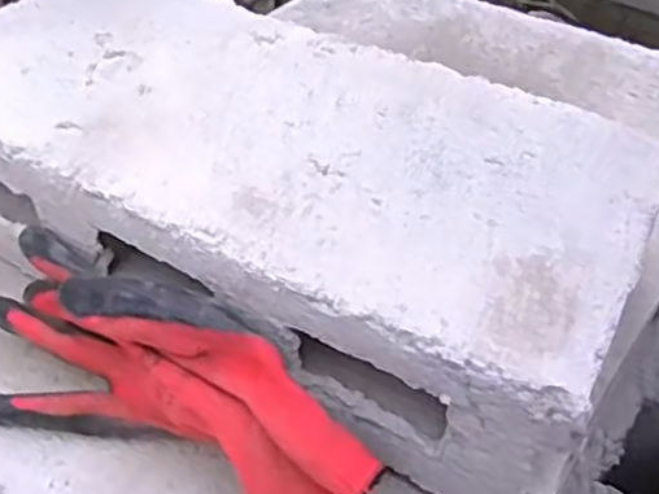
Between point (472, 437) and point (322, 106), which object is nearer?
point (472, 437)

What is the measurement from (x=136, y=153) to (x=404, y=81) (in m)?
0.157

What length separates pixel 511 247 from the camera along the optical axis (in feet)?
1.215

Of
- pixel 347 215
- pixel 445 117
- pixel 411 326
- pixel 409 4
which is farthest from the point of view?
pixel 409 4

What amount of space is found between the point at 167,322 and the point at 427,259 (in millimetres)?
116

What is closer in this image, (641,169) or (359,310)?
(359,310)

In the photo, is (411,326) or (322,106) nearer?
(411,326)

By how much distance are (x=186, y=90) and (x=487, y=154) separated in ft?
0.542

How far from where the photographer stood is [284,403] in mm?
360

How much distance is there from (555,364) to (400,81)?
8.10 inches

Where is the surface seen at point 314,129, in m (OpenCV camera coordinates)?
(-0.008, -0.062, 0.430)

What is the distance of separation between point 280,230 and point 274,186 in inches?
1.23

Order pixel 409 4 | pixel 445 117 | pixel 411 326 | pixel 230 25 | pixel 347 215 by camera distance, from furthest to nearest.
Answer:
pixel 409 4 → pixel 230 25 → pixel 445 117 → pixel 347 215 → pixel 411 326

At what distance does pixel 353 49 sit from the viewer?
49.1 centimetres

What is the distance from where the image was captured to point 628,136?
0.438 m

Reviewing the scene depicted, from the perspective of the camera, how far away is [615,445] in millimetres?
531

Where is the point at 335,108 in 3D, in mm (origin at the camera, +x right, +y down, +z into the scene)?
(3, -75, 447)

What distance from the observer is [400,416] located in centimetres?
38.0

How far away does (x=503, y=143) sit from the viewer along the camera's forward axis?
429 mm

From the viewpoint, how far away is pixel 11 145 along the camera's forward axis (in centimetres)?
40.8

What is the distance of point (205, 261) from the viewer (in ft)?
1.220

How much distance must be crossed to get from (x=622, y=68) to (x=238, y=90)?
1.164ft

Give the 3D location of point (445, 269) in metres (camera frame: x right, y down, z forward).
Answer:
(0.050, 0.009, 0.360)
